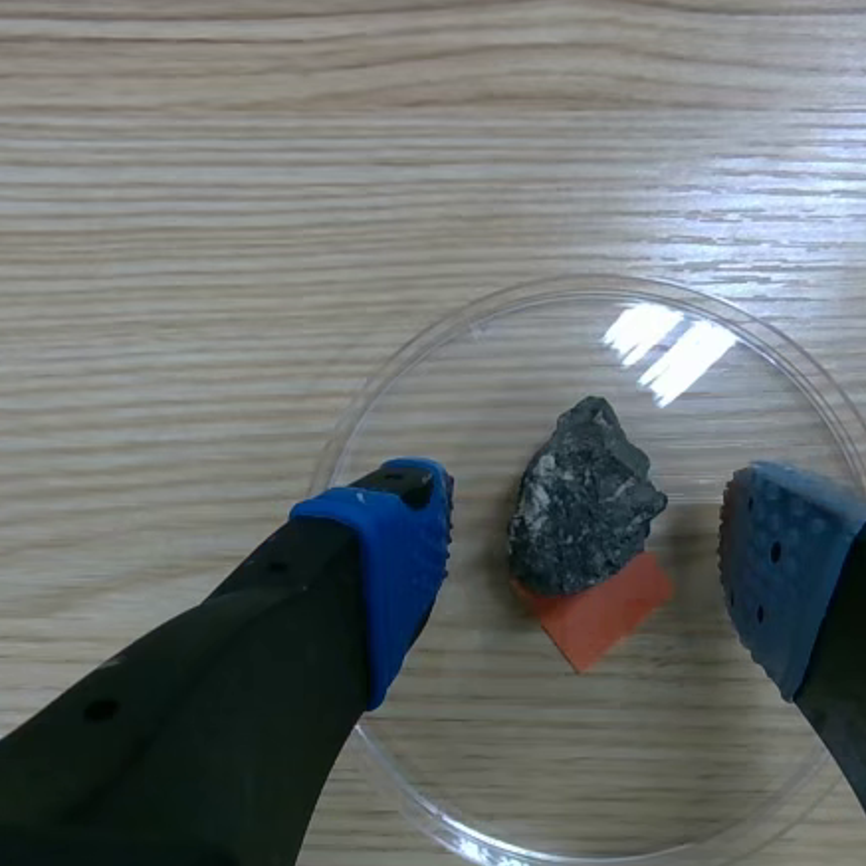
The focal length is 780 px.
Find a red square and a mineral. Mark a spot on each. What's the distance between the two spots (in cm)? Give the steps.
Red square: pixel (597, 615), depth ≈ 12.6 cm
Mineral: pixel (587, 498), depth ≈ 11.1 cm
Gap across the image ≈ 1.9 cm
Depth gap = 12.6 - 11.1 = 1.5 cm
Total distance = sqrt(gap across the image^2 + depth gap^2) = sqrt(1.9^2 + 1.5^2) = 2.4 cm
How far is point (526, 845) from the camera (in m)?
0.12
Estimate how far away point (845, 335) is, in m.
0.13
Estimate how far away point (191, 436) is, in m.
0.13
